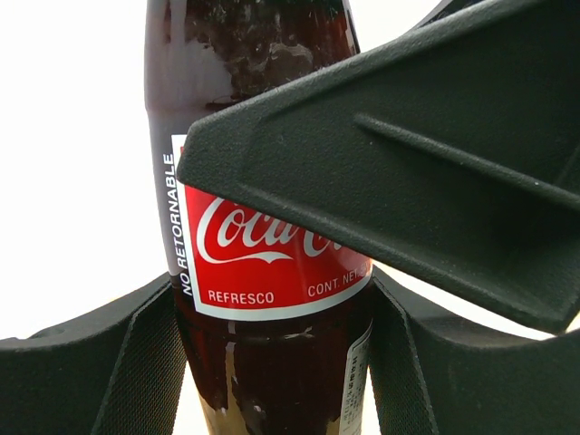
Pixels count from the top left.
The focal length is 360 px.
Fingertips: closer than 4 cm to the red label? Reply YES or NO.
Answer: NO
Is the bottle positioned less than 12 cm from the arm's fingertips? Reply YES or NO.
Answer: YES
